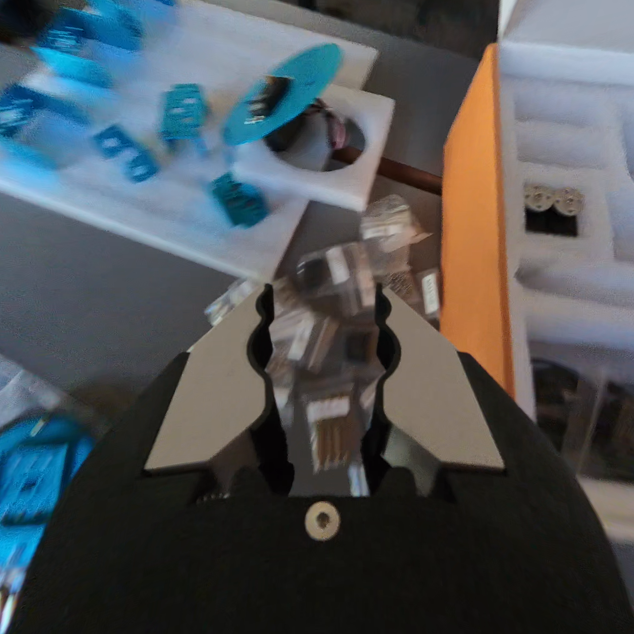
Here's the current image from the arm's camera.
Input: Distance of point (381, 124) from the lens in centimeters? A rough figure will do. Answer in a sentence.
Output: I'd say 26 cm.
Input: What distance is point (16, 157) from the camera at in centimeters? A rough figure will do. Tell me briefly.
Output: 28 cm.
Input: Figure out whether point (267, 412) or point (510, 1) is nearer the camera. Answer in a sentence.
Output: Point (267, 412) is nearer the lens.
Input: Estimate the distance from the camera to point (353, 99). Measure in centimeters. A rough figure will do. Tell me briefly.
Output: Around 27 cm.
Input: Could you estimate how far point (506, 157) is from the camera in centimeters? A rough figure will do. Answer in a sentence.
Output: The camera is 19 cm from point (506, 157).
